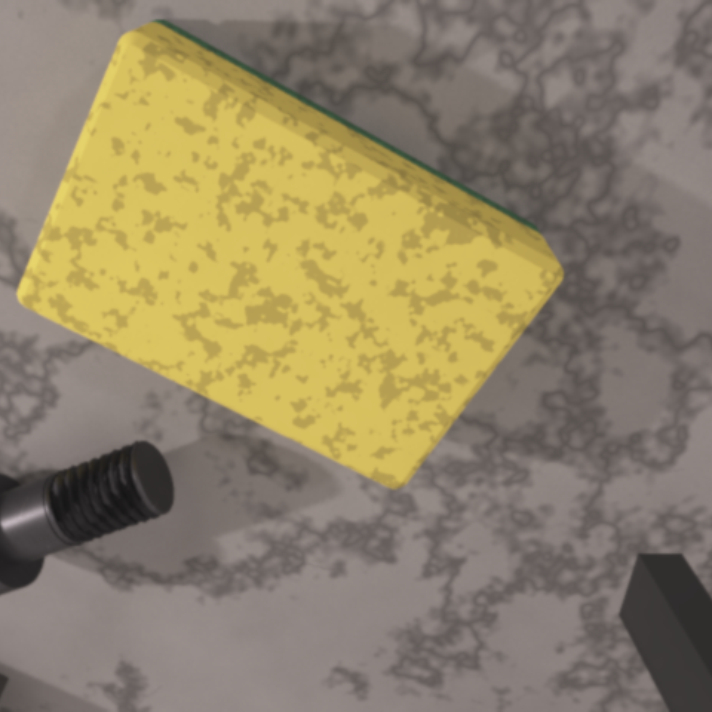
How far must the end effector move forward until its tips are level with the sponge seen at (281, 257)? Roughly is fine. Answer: around 7 centimeters
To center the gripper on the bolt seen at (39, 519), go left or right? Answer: left
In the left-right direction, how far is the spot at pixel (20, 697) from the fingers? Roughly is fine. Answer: left by 7 centimeters
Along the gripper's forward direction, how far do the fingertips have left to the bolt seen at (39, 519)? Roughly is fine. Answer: around 8 centimeters
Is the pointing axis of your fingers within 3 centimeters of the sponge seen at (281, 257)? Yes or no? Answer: yes
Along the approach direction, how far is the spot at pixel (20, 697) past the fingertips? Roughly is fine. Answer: around 10 centimeters
